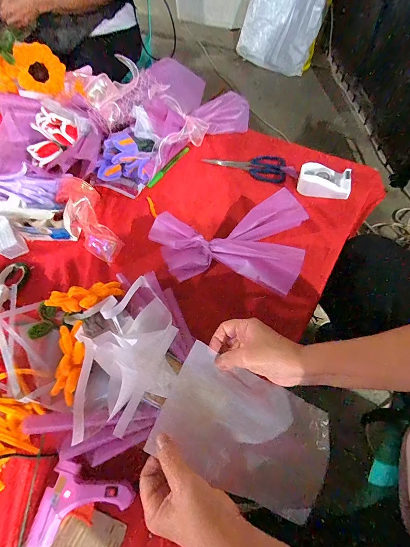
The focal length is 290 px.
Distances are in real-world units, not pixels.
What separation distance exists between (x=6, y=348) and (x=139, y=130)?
464mm

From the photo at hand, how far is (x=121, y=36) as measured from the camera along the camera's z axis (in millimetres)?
1104

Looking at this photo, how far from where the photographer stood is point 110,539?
34.8 cm

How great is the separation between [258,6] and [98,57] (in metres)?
1.470

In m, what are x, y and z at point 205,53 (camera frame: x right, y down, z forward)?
(0.007, -1.673, 2.207)

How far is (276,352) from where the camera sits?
0.341 metres

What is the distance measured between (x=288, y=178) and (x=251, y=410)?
0.475m

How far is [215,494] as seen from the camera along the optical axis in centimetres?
29.9

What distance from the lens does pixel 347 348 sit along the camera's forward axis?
341mm

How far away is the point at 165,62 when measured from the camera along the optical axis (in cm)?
74.8

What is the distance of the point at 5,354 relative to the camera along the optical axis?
438 mm

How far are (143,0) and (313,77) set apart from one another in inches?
44.00

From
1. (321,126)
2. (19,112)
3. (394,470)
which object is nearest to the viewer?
(394,470)

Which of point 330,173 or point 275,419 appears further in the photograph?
point 330,173

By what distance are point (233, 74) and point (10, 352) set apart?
215.4 centimetres

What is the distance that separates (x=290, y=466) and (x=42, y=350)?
0.387m

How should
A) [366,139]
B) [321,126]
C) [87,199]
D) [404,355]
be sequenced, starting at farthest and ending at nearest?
[321,126]
[366,139]
[87,199]
[404,355]

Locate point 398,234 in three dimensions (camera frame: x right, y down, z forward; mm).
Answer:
(750, -152, 1125)

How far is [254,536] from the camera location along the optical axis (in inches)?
11.18

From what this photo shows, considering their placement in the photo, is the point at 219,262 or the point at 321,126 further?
the point at 321,126

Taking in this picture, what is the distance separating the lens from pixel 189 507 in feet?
0.915

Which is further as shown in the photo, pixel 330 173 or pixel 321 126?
pixel 321 126

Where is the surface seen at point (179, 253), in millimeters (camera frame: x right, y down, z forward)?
(-46, -37, 521)
